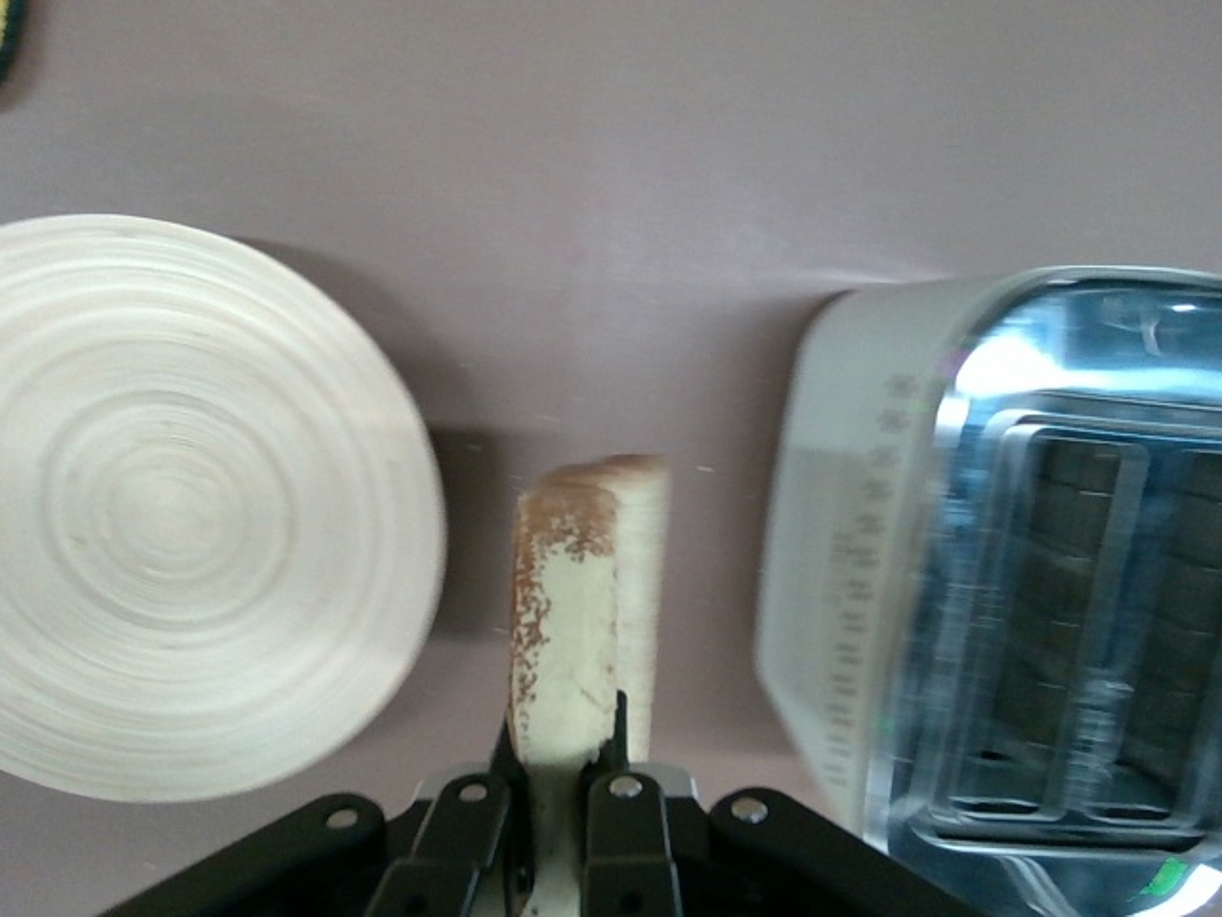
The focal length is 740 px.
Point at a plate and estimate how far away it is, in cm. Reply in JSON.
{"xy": [193, 503], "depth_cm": 39.6}
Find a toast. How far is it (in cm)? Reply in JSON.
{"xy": [583, 612], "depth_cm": 12.4}
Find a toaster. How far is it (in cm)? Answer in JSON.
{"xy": [1011, 574], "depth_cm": 25.0}
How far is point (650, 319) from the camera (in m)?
0.40
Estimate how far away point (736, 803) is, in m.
0.11
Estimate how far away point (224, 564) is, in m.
0.40
